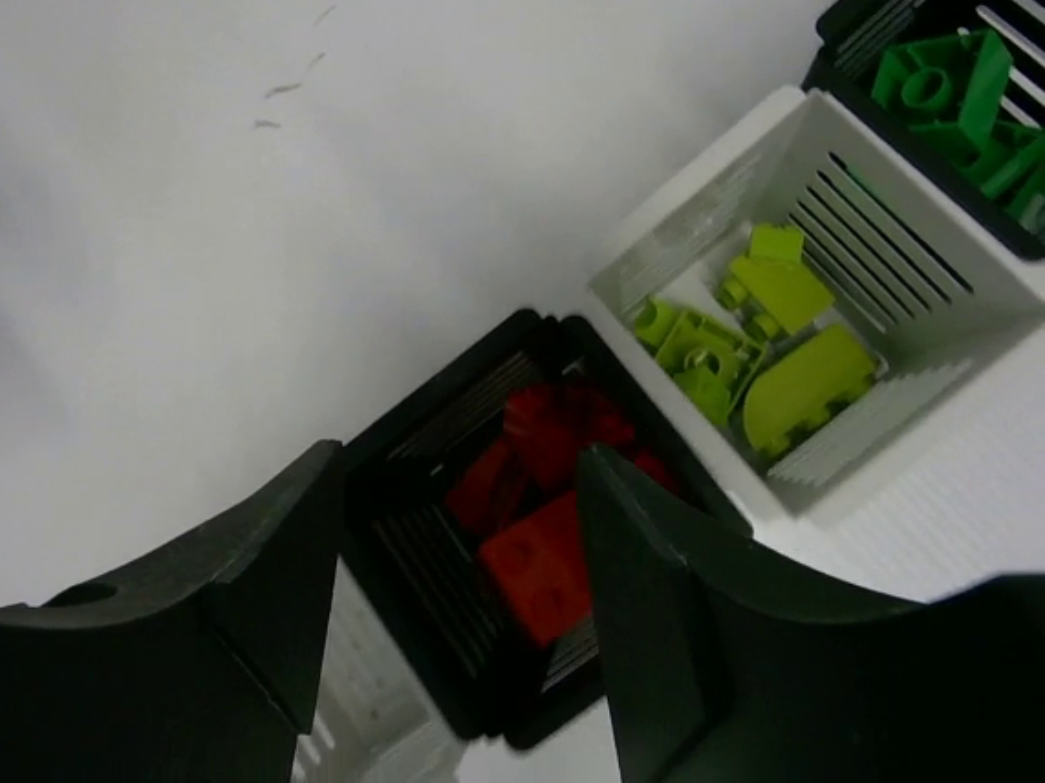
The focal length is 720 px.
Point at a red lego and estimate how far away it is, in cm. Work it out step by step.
Location: (535, 558)
Opposite edges: (522, 519), (583, 617)
Span in pixels = sqrt((583 - 522)^2 + (617 - 519)^2) = 115 px
Physical span: about 3.1 cm
Distance from the camera = focal length * physical span / span in pixels = 720 * 3.1 / 115 = 19.4 cm
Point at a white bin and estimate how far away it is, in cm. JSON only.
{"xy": [932, 293], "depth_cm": 19.5}
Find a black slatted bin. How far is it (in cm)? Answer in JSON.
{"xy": [493, 683], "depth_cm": 18.5}
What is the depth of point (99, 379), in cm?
32.5
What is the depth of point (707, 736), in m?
0.070
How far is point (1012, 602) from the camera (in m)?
0.036
